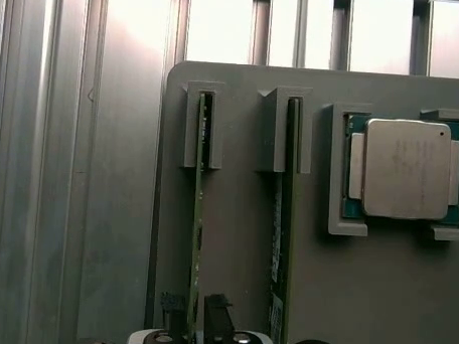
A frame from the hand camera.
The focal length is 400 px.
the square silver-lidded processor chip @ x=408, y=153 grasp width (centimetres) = 3.7
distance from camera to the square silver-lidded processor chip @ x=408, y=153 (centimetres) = 17.0
